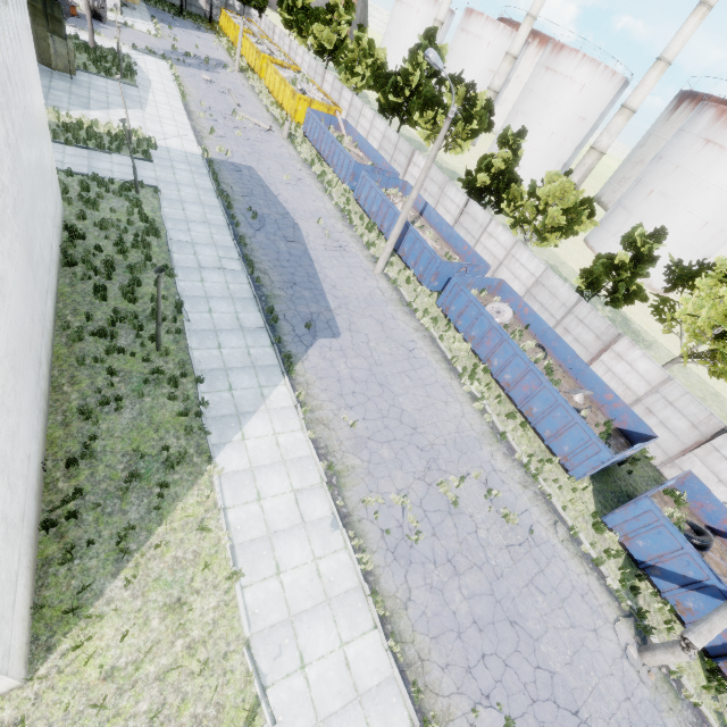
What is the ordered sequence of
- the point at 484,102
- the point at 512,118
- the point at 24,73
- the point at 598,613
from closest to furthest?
the point at 24,73 → the point at 598,613 → the point at 484,102 → the point at 512,118

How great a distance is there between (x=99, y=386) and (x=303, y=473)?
6.63 metres

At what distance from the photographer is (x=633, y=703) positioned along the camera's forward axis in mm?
10359

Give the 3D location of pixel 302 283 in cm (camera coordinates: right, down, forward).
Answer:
(-308, -406, 1844)

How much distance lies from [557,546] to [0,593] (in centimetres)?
1501

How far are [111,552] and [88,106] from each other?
1092 inches

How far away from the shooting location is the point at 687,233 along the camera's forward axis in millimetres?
41250

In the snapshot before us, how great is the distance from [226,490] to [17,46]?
12949mm

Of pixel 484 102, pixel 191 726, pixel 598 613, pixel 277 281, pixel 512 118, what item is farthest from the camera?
pixel 512 118

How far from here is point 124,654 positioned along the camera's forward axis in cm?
729

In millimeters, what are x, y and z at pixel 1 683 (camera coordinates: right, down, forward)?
(-5847, 5168, 5875)

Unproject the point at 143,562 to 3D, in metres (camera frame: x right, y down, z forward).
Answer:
(-5.08, 4.61, 8.41)

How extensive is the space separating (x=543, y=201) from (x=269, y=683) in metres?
29.7

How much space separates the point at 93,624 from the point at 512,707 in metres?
10.0

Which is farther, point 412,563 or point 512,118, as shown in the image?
point 512,118

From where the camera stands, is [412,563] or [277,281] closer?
[412,563]

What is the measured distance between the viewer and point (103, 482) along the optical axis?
30.2 feet

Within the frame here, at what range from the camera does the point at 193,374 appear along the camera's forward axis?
1238 centimetres

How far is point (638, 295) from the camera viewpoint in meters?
23.7

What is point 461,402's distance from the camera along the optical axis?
16.7 meters

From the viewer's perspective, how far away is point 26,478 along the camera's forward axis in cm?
750

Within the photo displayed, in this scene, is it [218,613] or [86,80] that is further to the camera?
[86,80]

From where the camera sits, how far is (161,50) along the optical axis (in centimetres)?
3747
